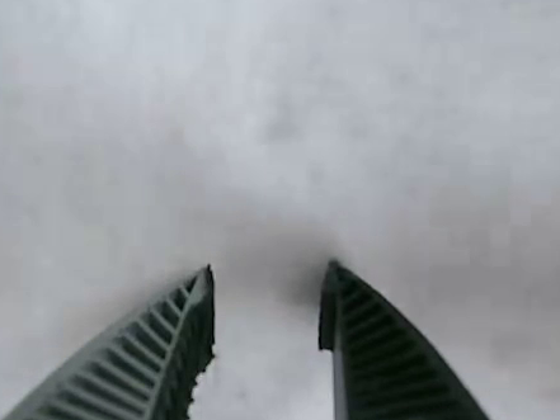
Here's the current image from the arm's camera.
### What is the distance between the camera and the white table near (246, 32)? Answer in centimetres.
12.7

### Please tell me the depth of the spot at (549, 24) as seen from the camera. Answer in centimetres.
12.3

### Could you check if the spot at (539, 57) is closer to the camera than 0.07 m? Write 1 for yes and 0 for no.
0

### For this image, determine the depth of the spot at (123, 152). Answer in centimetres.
13.6

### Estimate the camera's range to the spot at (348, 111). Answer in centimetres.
13.1

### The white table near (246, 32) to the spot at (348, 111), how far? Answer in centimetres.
2.9

